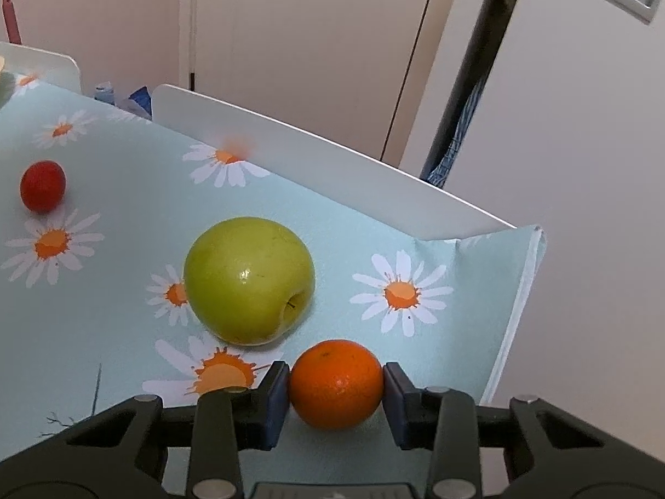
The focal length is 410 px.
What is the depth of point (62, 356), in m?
0.159
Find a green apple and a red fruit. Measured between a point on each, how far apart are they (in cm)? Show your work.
Green apple: pixel (249, 273), depth ≈ 15.3 cm
Red fruit: pixel (42, 186), depth ≈ 19.8 cm
Gap across the image ≈ 15.3 cm
Depth gap = 19.8 − 15.3 = 4.5 cm
Straight-line distance = √(gap across the image² + depth gap²) = √(15.3² + 4.5²) = 15.9 cm
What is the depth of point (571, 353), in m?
0.341
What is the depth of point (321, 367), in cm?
12.8
